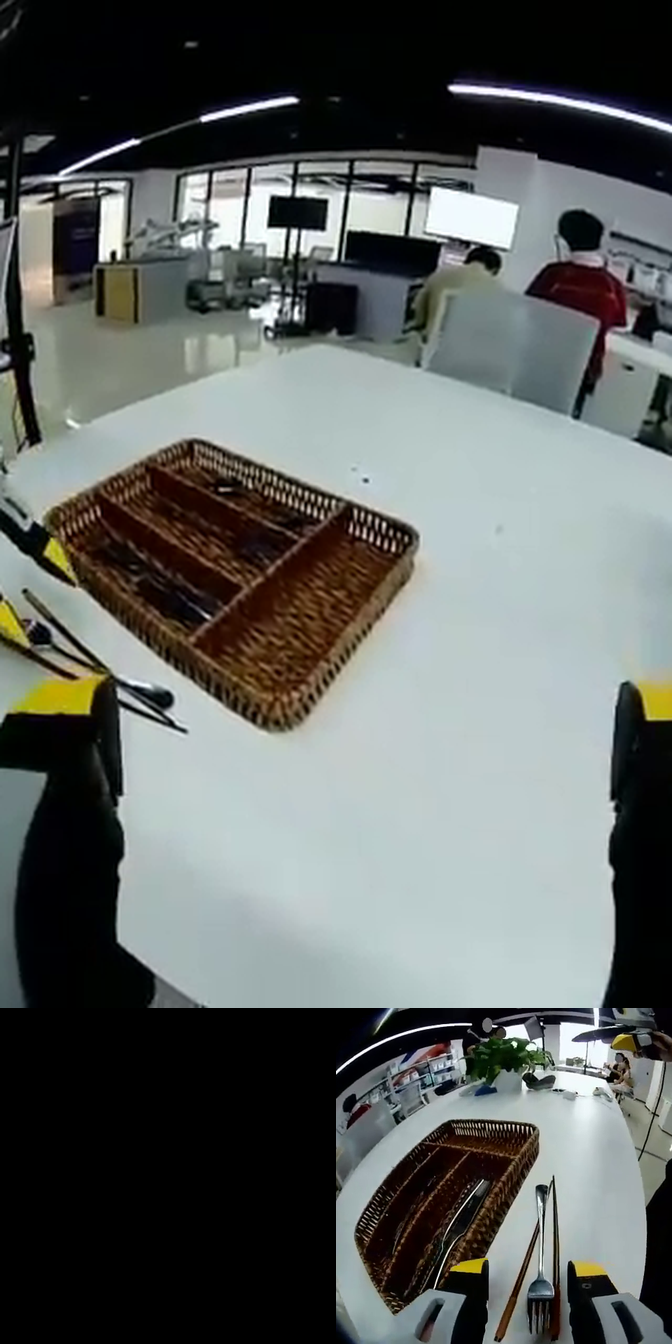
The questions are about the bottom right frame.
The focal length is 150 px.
* **depth to the white table @ (591,1162) (millimeters):** 241
* **the brown chopstick @ (520,1281) depth (millimeters):** 134
* **nearer to lens (the brown wicker basket @ (507,1158) / the silver fork @ (540,1246)):** silver fork
* **distance from the brown chopstick @ (520,1281) to the silver fork @ (540,1246) (millimeters):** 50
* **viewer distance to the point at (454,1148) (millimeters):** 250
* **camera depth of the point at (448,1171) (millimeters):** 271
